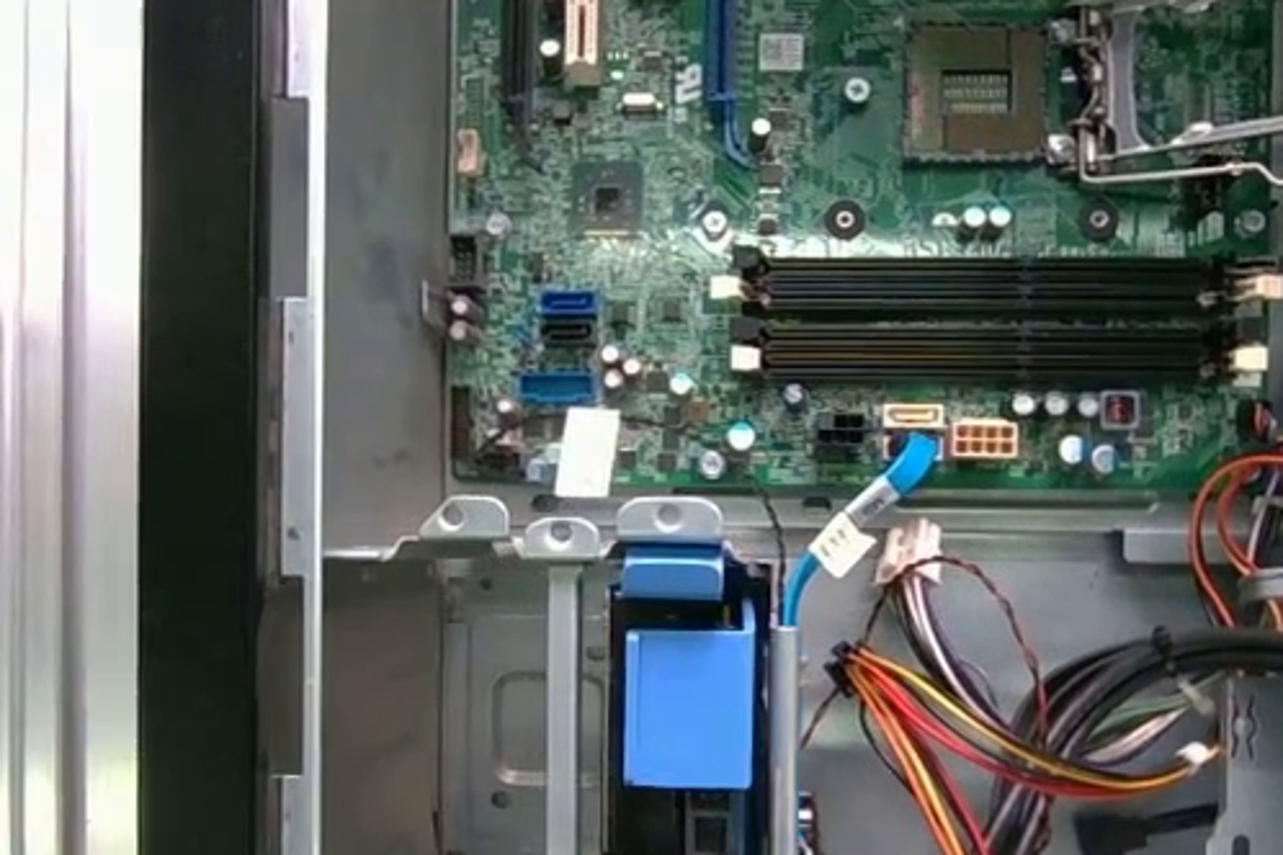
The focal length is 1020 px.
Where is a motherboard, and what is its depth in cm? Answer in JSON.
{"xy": [781, 215], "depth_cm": 30.4}
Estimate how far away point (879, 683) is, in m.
0.260
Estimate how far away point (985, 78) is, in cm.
29.9
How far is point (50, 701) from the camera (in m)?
0.340
